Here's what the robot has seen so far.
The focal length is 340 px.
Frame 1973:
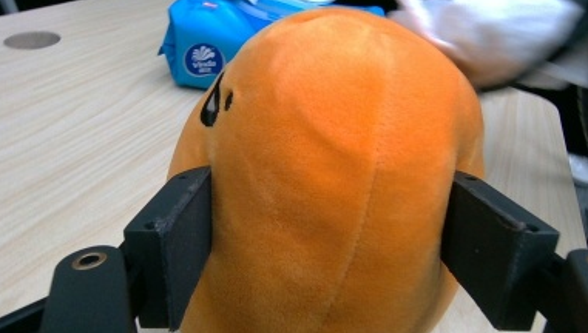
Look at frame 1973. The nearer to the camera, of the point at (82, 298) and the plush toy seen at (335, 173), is the point at (82, 298).
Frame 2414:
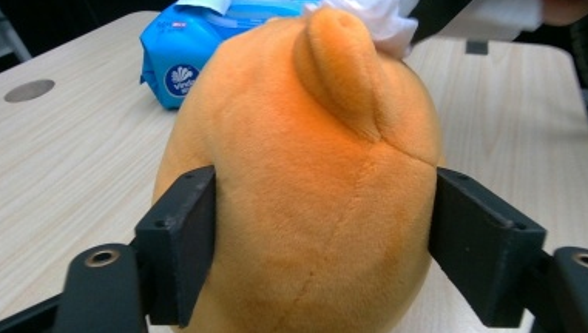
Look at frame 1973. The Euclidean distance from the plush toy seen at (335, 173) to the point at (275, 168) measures 1.3cm.
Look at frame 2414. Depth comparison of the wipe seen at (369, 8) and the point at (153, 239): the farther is the wipe seen at (369, 8).
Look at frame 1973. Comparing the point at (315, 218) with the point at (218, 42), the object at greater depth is the point at (218, 42).
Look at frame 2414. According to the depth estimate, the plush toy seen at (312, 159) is 7.9cm from the camera.
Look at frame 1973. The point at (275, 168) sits 7.5cm from the camera.
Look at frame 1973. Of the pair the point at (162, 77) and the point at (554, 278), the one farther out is the point at (162, 77).
